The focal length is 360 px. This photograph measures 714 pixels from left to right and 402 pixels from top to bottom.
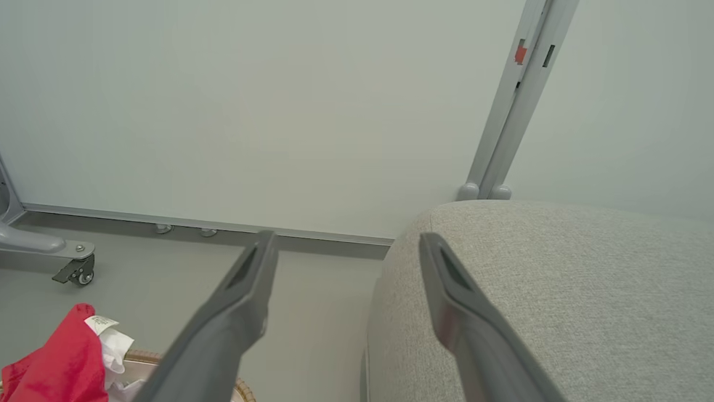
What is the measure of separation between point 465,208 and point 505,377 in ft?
1.269

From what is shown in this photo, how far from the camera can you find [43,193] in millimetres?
714

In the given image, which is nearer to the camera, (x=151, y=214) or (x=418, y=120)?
(x=418, y=120)

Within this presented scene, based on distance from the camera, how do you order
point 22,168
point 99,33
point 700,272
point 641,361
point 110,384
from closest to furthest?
1. point 641,361
2. point 700,272
3. point 110,384
4. point 99,33
5. point 22,168

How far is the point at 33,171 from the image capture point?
26.93 inches

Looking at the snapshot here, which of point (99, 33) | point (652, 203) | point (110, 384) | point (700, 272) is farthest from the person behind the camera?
point (652, 203)

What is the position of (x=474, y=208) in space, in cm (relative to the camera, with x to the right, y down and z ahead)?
(14.0, 1.0, 43.3)

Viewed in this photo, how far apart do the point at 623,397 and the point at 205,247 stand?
77.9 cm

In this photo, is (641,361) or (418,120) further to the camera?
(418,120)

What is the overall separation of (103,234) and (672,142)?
4.010 feet

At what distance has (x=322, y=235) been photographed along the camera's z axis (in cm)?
79.5

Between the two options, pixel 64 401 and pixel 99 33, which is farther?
pixel 99 33

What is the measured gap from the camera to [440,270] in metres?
0.091

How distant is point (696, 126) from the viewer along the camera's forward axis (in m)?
0.683

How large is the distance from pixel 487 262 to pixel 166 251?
706 mm

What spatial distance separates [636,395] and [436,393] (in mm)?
127

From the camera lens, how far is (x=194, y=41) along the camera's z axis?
578mm

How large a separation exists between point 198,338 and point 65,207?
904 millimetres

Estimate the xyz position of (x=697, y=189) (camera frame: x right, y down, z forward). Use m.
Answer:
(0.710, -0.024, 0.756)

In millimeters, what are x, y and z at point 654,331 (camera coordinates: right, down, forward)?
(224, 98, 270)

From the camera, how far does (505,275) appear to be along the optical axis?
0.326m

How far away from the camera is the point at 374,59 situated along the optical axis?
609 mm

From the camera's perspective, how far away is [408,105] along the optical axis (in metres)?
0.650
